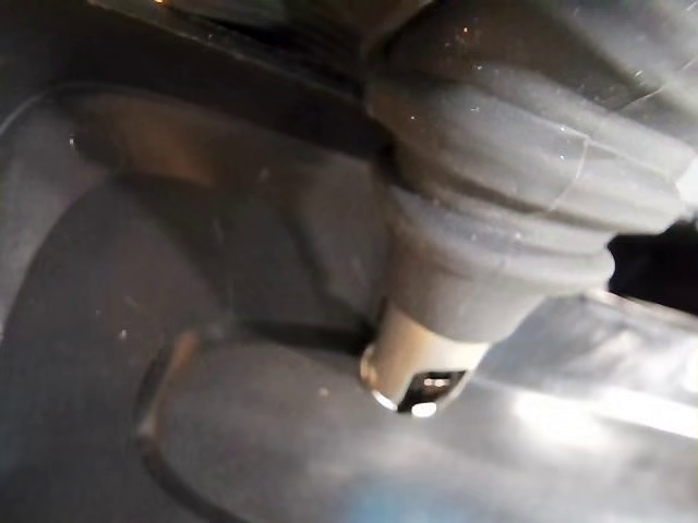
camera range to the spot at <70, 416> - 91 mm
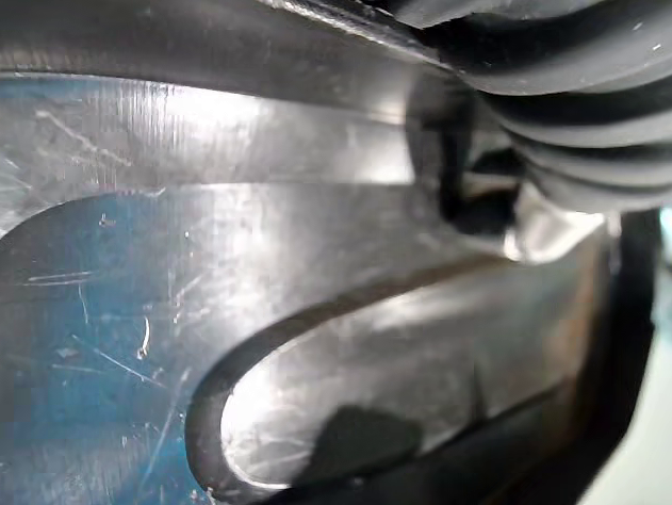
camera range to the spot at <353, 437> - 145 mm
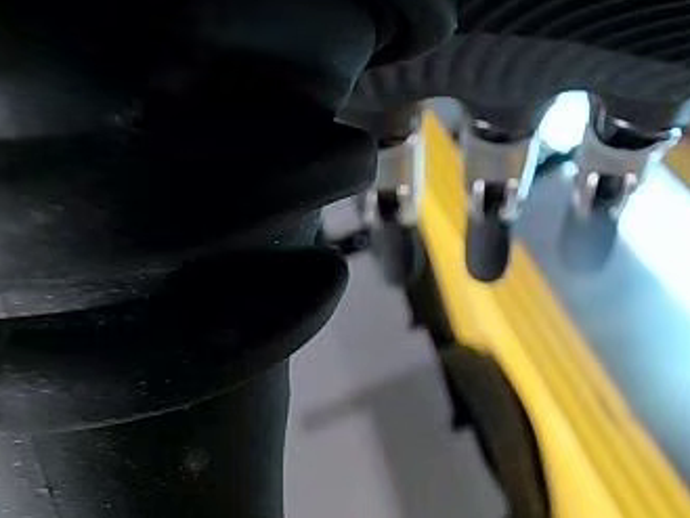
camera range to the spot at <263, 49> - 55 mm
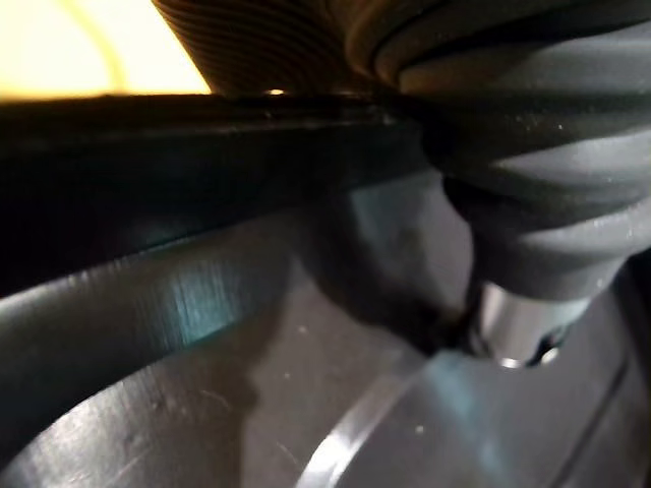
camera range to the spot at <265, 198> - 101 mm
